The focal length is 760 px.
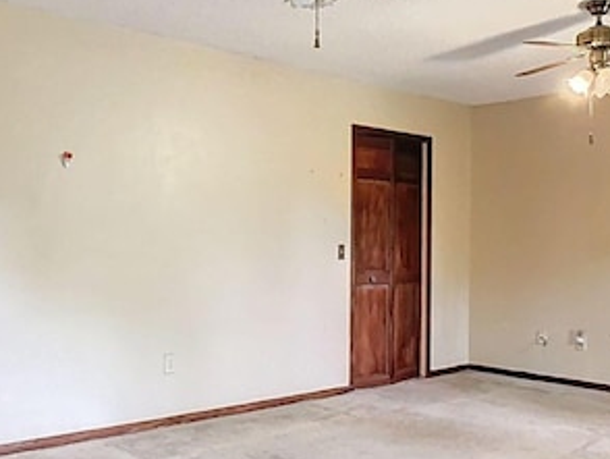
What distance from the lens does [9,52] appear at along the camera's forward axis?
13.8 feet

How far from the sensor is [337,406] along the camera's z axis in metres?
5.55

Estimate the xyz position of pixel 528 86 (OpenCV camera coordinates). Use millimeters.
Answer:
(1821, -1168, 6388)

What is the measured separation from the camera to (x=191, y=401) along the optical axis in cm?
502

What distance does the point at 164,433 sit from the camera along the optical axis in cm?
467

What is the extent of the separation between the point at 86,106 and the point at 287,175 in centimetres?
165

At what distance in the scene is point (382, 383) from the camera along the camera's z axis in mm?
6384

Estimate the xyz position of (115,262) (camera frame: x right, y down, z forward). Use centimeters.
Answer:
(-117, 21, 464)

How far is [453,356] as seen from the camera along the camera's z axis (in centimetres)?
710

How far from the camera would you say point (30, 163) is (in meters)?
4.27

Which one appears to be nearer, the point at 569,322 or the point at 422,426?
the point at 422,426

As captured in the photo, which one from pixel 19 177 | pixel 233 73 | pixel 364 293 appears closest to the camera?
pixel 19 177

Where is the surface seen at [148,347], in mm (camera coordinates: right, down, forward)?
(-997, 752, 4790)

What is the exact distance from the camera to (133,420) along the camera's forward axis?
4692mm

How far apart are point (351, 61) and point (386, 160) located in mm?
1226

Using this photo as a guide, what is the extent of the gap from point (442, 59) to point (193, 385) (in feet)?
9.35

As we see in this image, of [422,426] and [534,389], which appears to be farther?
[534,389]

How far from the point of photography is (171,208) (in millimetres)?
4923

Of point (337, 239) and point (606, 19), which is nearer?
point (606, 19)

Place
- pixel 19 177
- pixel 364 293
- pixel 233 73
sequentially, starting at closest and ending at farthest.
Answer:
pixel 19 177 < pixel 233 73 < pixel 364 293

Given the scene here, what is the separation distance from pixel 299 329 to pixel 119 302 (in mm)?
1563

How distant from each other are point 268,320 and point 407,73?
2.17m

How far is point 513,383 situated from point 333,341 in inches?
68.1
